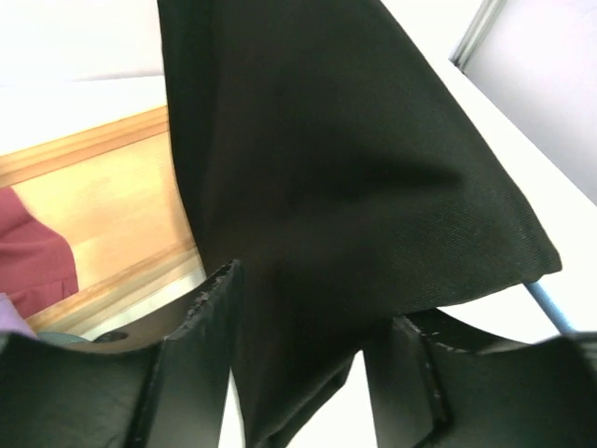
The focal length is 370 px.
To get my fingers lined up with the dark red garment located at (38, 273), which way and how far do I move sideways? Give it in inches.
10.4 in to the left, roughly.

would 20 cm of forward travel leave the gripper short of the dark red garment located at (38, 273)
No

